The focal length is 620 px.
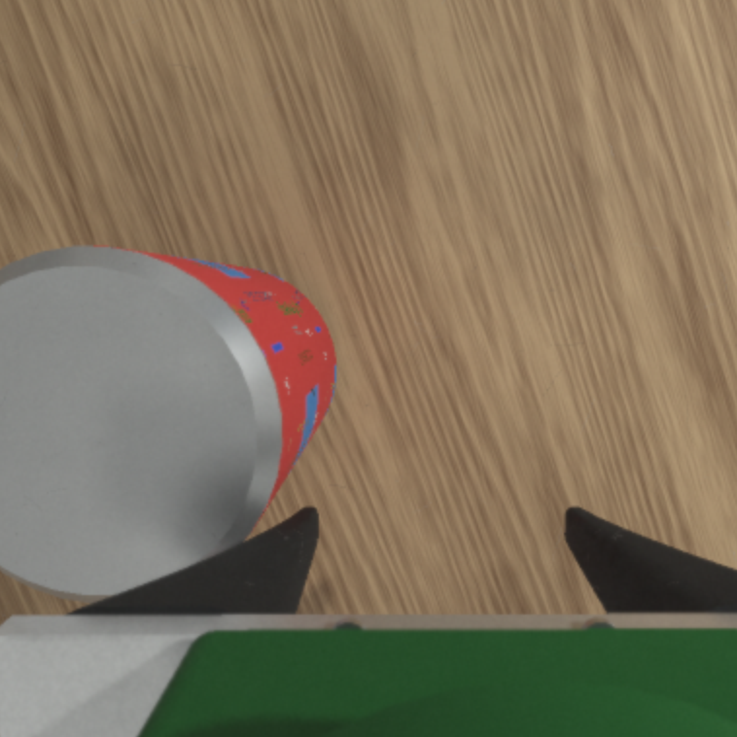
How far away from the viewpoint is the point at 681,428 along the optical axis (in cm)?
22.7

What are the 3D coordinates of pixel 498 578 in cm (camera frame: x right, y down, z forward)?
(5.2, 8.2, 23.8)

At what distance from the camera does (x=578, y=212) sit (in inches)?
8.63

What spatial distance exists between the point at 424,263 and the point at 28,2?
0.542ft

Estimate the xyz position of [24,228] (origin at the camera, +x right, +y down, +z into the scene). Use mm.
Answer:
(-124, -51, 232)

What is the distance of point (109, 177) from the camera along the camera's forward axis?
0.749 ft

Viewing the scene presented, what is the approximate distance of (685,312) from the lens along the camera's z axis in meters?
0.221

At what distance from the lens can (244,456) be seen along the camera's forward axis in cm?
12.4

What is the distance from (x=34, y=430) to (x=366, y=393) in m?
0.125

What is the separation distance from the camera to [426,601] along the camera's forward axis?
241mm

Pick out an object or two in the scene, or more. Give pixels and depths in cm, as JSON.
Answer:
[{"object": "can", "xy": [117, 413], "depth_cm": 12.4}]

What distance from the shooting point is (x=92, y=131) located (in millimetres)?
226

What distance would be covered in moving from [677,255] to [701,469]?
8.2cm

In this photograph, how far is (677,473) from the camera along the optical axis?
229 millimetres
